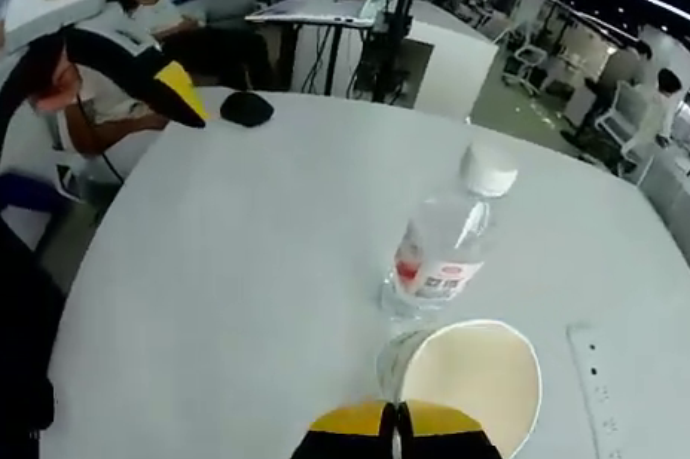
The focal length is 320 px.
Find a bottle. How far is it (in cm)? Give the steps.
Position in the image: (440, 254)
Endpoints: (412, 218), (484, 250)
Apparent size = √((484 − 412)² + (250 − 218)²) = 79 px
Real size ≈ 5.4 cm
Depth = focal length × real size / apparent size = 320 × 5.4 / 79 = 21.9 cm
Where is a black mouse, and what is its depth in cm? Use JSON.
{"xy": [246, 107], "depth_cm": 42.6}
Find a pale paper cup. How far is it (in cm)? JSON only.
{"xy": [476, 367], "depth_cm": 13.0}
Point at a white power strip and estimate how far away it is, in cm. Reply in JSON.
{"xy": [592, 360], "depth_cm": 32.6}
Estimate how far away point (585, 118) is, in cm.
268.5
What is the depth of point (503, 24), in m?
3.477
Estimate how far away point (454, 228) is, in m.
0.198
